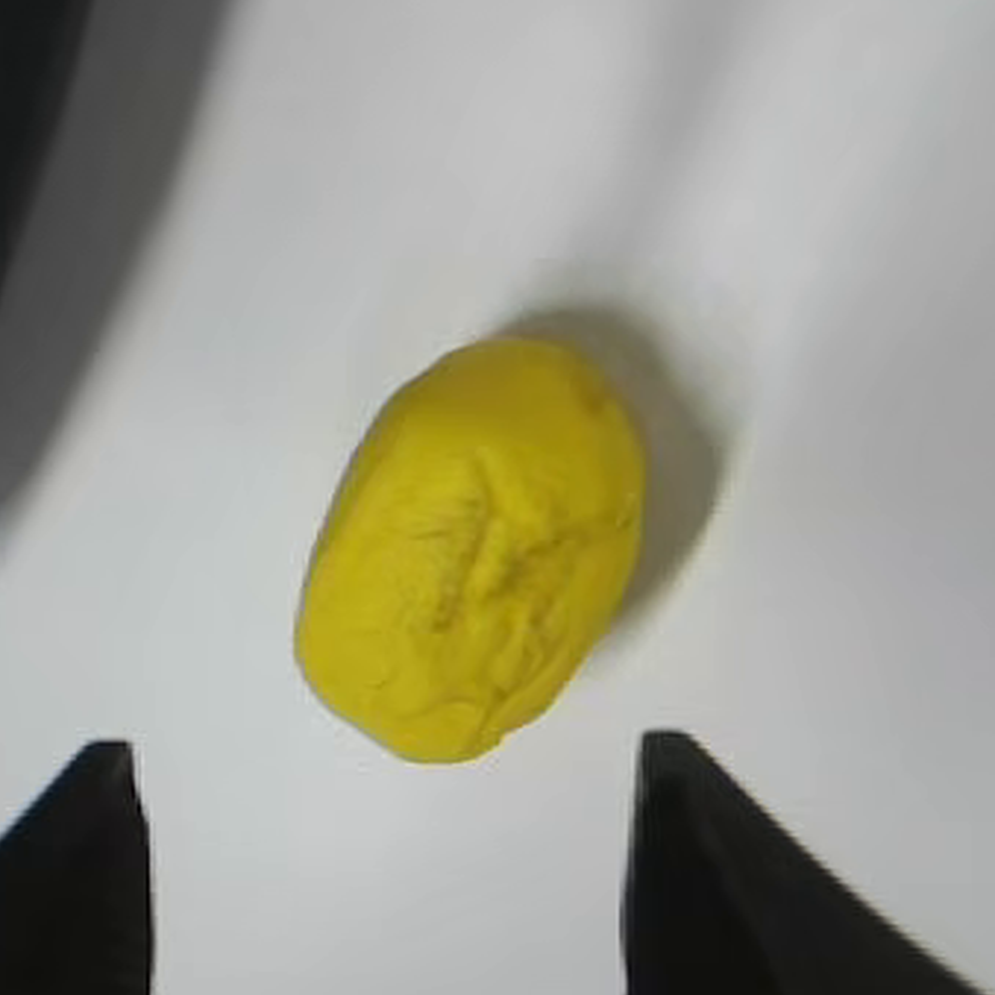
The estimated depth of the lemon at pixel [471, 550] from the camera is 20 cm.
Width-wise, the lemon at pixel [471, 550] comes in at 4 cm.
